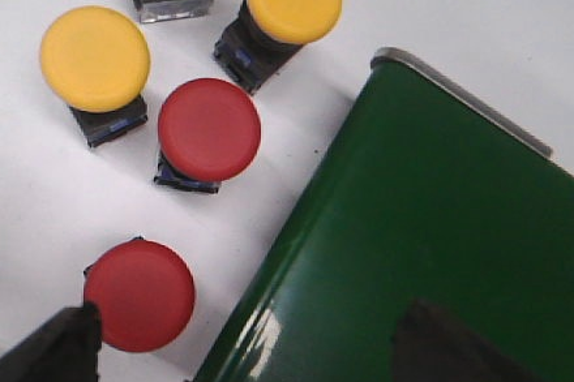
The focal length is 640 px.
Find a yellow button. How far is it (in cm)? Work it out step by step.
Location: (95, 52)
Edges: (56, 20), (135, 98)
Apparent size = √((135 − 56)² + (98 − 20)²) = 111 px
Real size ≈ 3.9 cm
Depth = focal length × real size / apparent size = 640 × 3.9 / 111 = 22.5 cm
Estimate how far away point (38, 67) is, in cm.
29.7
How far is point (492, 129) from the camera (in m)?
0.262
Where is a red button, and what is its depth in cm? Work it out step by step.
Location: (141, 291)
Edges: (118, 245), (165, 344)
Apparent size = √((165 − 118)² + (344 − 245)²) = 110 px
Real size ≈ 3.8 cm
Depth = focal length × real size / apparent size = 640 × 3.8 / 110 = 22.1 cm
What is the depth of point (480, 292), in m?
0.254
